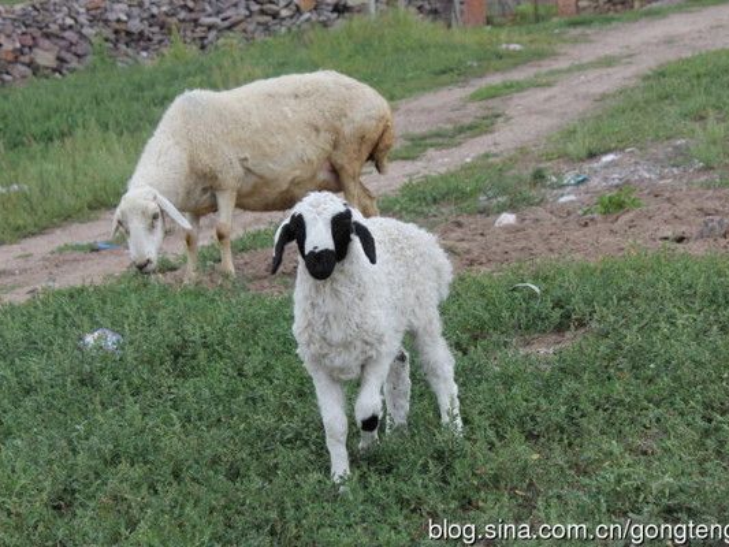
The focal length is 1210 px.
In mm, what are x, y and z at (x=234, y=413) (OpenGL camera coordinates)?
(-682, -736, -6375)

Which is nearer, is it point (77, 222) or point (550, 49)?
point (77, 222)

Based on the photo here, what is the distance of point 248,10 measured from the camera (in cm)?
2252

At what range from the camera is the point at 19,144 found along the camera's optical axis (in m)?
16.6

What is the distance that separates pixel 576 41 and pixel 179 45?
701 centimetres

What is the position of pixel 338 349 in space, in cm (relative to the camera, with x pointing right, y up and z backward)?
(-11, -33, -531)

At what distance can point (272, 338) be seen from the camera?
7.26 meters

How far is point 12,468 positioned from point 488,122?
10768 millimetres

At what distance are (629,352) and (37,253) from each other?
7.62 meters

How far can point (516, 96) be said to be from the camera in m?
17.2

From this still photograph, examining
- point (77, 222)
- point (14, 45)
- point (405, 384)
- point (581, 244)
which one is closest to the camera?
point (405, 384)

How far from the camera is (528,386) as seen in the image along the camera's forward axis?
6.09 metres

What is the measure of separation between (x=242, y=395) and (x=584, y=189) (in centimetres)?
526

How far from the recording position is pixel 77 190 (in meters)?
13.8

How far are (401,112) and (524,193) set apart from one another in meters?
6.52

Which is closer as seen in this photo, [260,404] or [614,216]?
[260,404]

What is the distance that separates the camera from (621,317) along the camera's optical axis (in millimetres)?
6770

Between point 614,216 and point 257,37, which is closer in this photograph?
point 614,216

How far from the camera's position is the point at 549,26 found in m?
23.5

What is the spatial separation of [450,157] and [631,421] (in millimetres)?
8836

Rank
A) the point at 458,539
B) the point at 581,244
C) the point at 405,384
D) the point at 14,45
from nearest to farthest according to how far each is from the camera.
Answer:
the point at 458,539
the point at 405,384
the point at 581,244
the point at 14,45

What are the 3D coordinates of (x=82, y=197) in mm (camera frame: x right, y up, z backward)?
(-3190, 860, -13769)

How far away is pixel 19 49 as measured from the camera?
20.6 m
